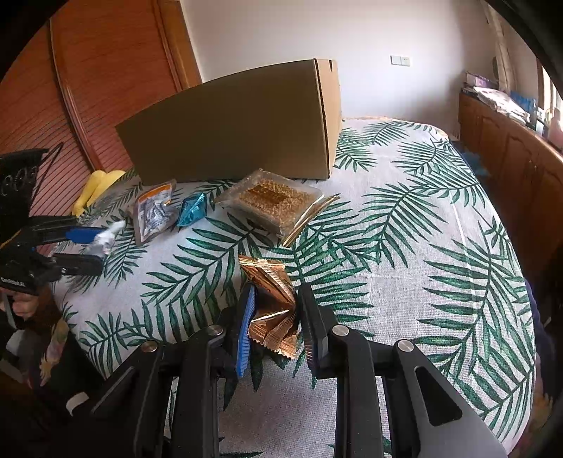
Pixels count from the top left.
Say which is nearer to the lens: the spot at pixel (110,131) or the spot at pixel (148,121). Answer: the spot at pixel (148,121)
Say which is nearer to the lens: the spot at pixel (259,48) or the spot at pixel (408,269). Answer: the spot at pixel (408,269)
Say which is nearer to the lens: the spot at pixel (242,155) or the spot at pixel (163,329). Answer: the spot at pixel (163,329)
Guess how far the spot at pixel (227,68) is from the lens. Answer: approx. 1.658 meters
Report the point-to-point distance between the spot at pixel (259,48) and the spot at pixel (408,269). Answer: approx. 2.182 meters
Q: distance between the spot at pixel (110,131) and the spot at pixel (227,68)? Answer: approx. 1.540 meters
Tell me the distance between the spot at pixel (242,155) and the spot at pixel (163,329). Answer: approx. 0.186 meters
